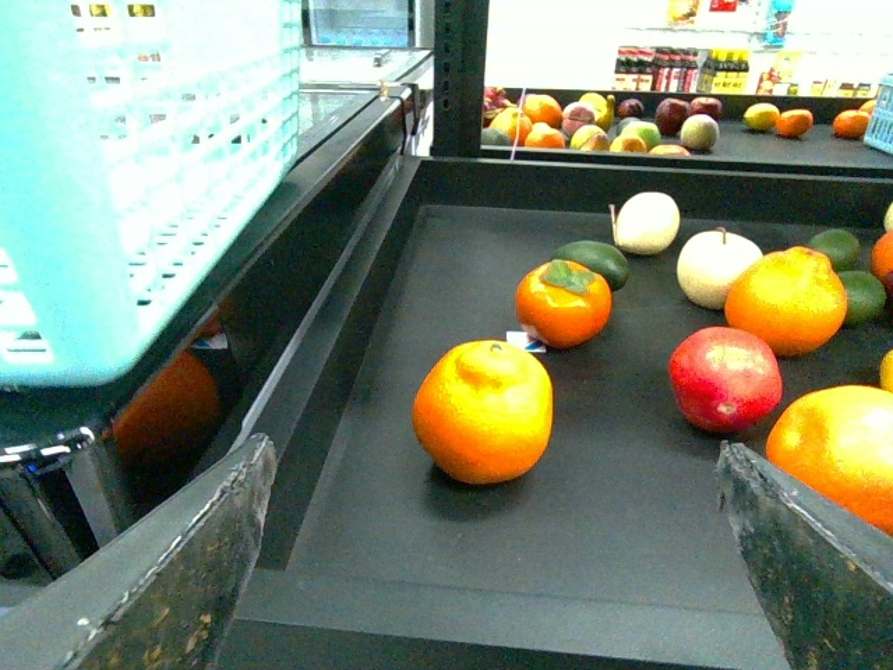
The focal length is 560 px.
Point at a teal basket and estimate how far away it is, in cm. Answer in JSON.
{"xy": [141, 182], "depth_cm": 21.6}
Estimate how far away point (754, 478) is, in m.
0.089
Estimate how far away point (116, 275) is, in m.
0.187
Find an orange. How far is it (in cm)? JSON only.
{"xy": [484, 409], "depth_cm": 36.9}
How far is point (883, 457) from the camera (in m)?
0.319
